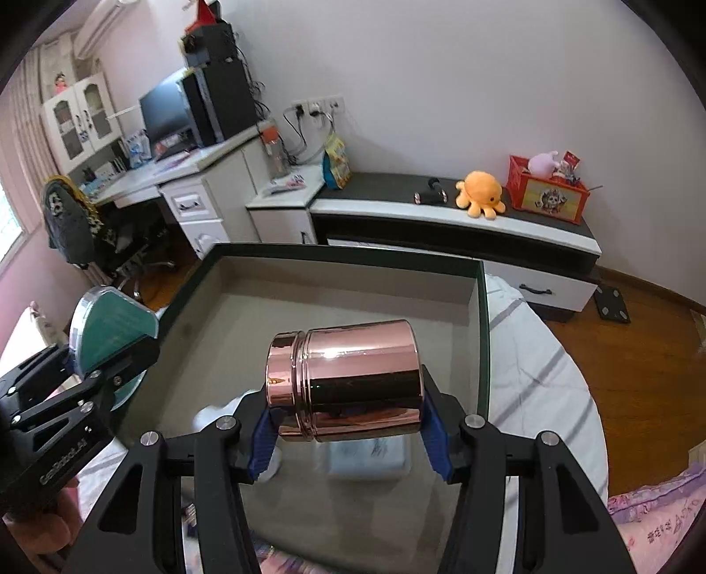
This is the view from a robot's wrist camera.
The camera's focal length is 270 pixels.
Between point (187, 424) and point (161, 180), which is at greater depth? Point (161, 180).
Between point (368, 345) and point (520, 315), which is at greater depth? Point (520, 315).
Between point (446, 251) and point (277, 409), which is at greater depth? Point (446, 251).
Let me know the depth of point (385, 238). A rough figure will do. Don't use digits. One thousand seven millimetres.
